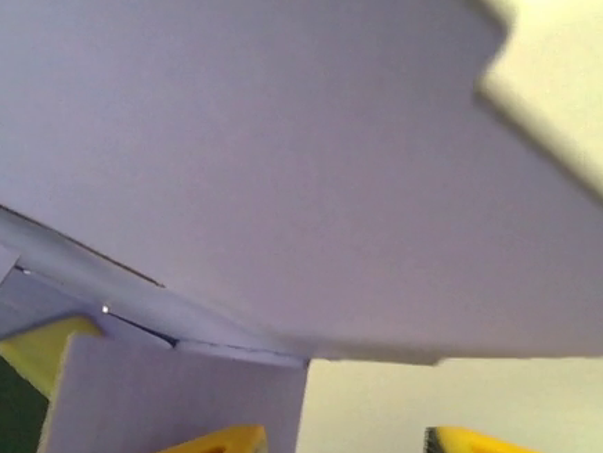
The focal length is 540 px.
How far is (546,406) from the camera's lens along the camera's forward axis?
0.212 meters

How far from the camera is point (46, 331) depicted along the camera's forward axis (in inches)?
8.11

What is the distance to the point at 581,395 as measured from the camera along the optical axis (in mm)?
205

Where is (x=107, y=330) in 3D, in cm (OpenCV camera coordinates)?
(-7.8, 4.2, 22.1)

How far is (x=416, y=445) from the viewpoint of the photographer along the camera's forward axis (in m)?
0.244

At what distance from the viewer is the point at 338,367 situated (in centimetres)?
29.7

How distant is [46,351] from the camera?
20.3cm

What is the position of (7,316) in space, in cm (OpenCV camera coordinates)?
(-10.6, 3.3, 20.1)

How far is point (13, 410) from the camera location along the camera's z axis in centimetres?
19.9

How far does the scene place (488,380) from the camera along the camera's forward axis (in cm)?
23.4

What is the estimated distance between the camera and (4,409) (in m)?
0.198
